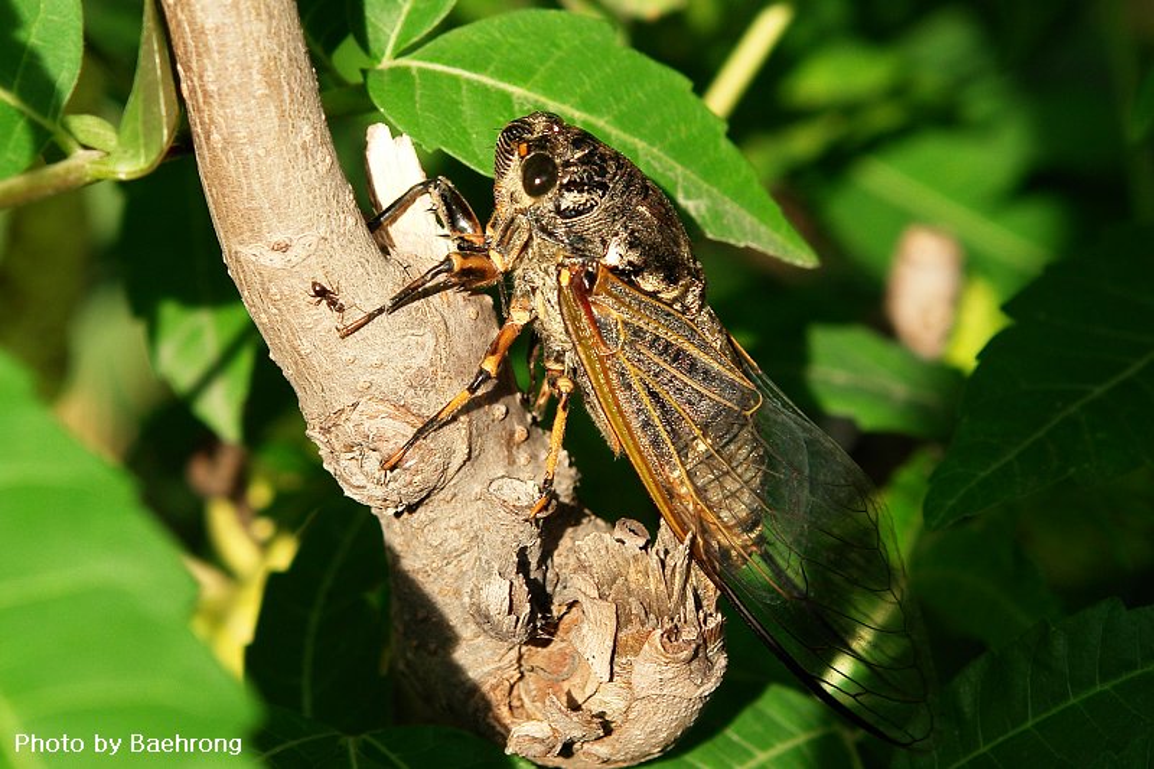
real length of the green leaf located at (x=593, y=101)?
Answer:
4.2 cm
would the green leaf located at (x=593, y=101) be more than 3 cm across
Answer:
no
